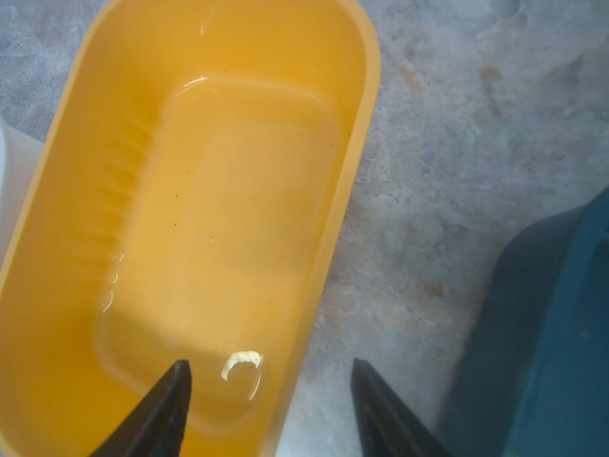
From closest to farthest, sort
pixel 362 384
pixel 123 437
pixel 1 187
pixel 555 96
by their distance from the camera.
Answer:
pixel 123 437
pixel 362 384
pixel 1 187
pixel 555 96

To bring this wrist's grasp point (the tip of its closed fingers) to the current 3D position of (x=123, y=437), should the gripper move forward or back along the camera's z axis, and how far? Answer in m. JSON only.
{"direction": "back", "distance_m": 0.038}

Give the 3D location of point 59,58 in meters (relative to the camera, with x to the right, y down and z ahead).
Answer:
(-0.234, -0.153, 0.215)

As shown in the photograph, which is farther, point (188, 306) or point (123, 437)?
point (188, 306)

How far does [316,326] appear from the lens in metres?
0.161

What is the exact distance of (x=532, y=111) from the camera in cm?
16.2

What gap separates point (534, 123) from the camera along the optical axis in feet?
0.530

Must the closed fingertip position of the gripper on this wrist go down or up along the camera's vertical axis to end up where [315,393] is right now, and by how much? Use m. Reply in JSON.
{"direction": "down", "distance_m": 0.043}

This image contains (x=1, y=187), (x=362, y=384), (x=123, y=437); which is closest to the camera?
(x=123, y=437)

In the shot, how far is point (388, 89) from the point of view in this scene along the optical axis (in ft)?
0.570

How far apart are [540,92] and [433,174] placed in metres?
0.069

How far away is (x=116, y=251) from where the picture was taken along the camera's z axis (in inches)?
6.99

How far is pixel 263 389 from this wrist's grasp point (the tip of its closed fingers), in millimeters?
77

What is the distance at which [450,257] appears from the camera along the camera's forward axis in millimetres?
156

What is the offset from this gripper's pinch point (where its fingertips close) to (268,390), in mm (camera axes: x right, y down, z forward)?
(-9, 42, 62)

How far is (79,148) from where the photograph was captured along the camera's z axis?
0.140m

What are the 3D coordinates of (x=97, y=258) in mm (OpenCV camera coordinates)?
(-150, 20, 168)

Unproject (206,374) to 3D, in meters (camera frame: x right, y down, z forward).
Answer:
(-0.065, 0.090, 0.162)

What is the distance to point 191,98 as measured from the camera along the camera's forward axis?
185 mm

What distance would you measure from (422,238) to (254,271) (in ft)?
0.341

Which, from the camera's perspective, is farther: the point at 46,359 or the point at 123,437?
the point at 46,359

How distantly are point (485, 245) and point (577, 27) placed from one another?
126 millimetres

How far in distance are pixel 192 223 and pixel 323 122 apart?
4.37 inches

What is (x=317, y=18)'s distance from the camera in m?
0.127

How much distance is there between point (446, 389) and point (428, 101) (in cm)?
15.5

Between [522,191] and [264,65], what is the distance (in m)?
0.167

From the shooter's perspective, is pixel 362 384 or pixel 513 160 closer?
pixel 362 384
